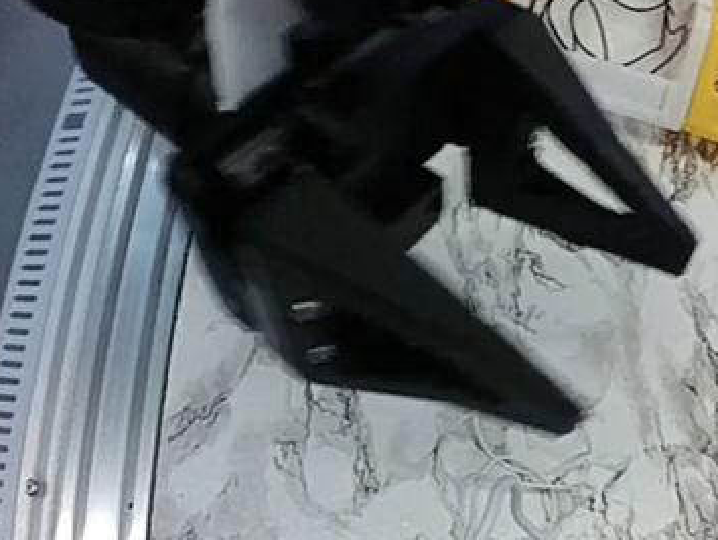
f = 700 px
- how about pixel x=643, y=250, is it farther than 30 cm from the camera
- nope
